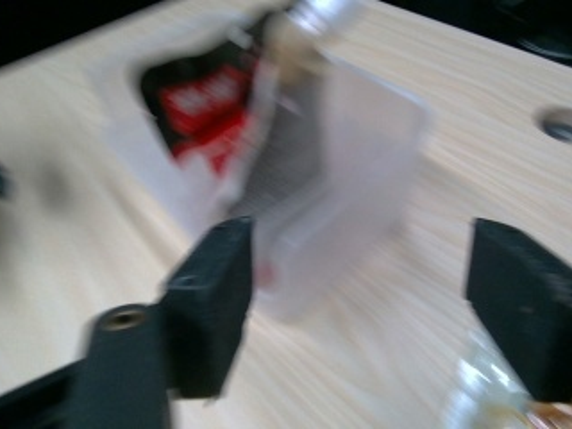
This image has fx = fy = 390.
Give a pixel on a red pouch, and its distance along the optical axis in cm. It may not be in the frame, in which case answer 'null'.
Answer:
(199, 111), 21.8 cm
camera to pixel (310, 95) distance pls
Answer:
about 21.6 cm
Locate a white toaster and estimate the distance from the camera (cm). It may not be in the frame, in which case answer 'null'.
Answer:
null
Camera-to-packet located at (488, 403) range? It may not be in the frame, in which case answer 'null'.
Answer:
about 19.7 cm
